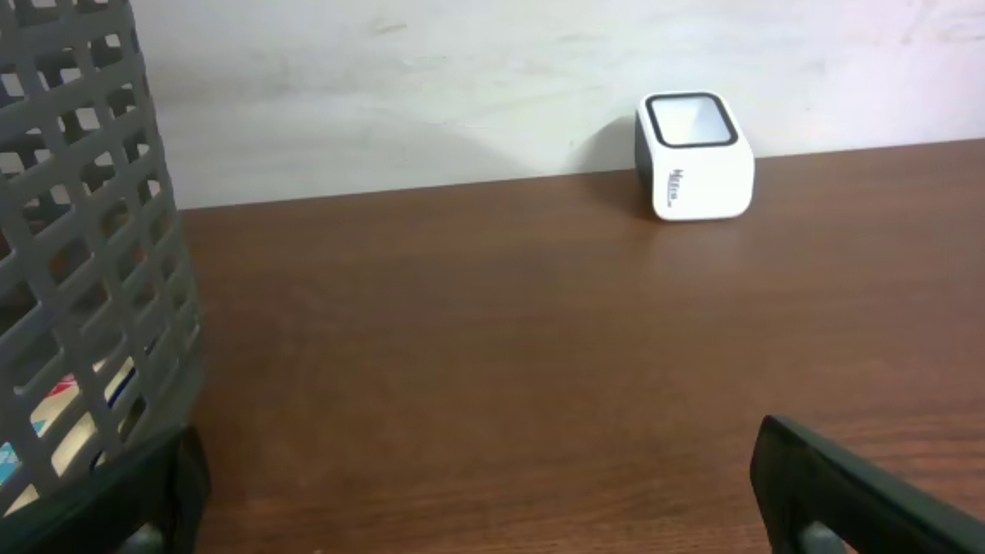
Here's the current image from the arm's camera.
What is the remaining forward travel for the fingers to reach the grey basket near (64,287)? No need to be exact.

about 11 cm

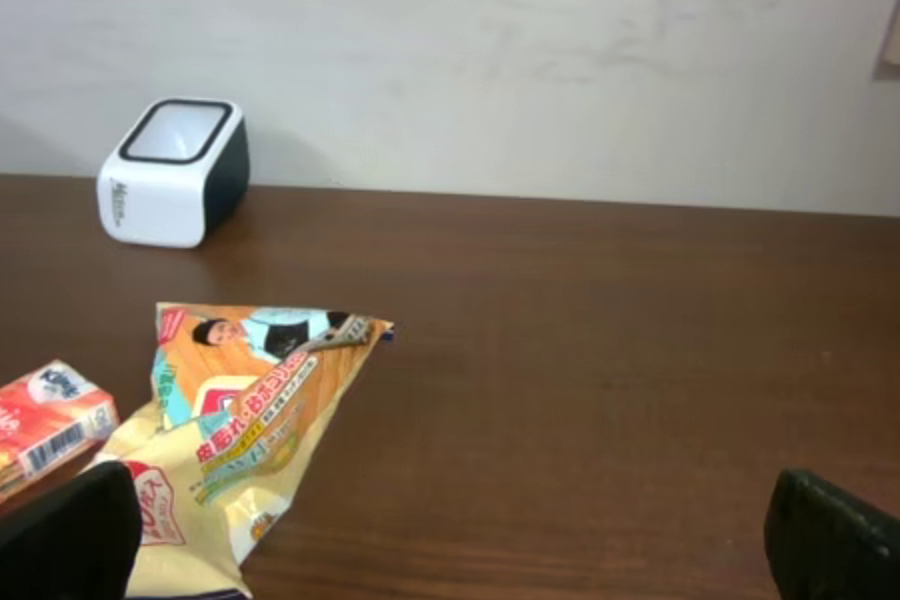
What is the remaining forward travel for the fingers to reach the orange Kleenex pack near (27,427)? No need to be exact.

about 18 cm

